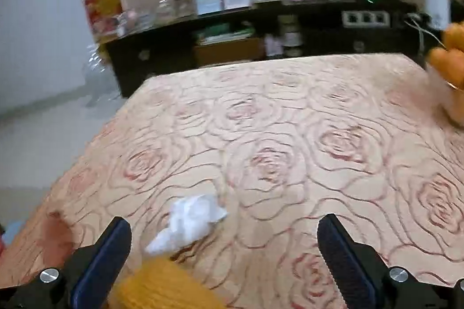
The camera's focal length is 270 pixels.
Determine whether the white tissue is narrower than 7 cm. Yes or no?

yes

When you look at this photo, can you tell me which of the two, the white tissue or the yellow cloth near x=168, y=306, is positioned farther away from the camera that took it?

white tissue

